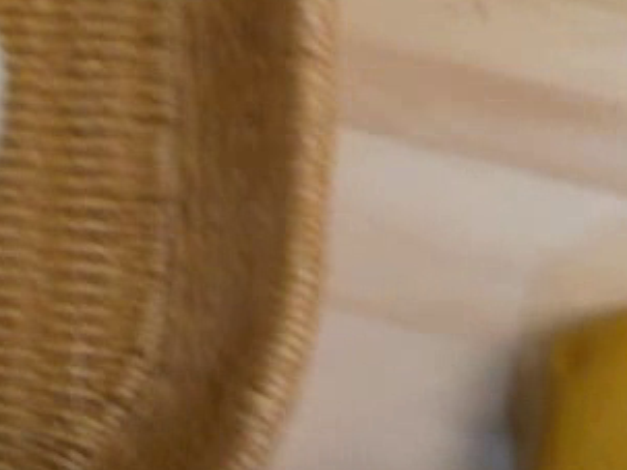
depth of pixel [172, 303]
Close to 0.326 m.
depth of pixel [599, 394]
Close to 0.277 m.
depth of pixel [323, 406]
Close to 0.325 m.
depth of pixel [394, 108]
Close to 0.335 m.
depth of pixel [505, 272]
Close to 0.327 m.
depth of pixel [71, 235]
Close to 0.333 m.
